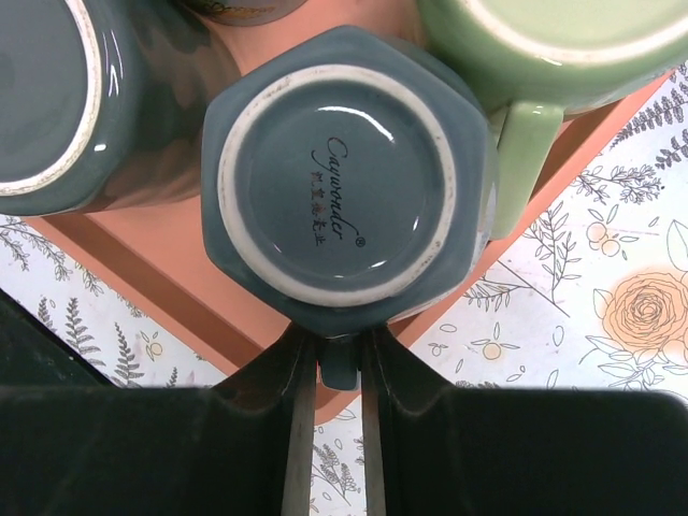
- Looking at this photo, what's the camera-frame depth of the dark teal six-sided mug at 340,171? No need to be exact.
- roughly 8cm
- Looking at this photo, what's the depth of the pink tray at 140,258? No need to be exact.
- roughly 22cm
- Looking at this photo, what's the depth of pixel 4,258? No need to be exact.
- roughly 24cm
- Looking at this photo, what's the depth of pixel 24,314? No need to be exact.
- roughly 25cm
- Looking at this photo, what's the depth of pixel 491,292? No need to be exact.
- roughly 21cm
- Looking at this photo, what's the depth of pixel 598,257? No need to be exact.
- roughly 20cm
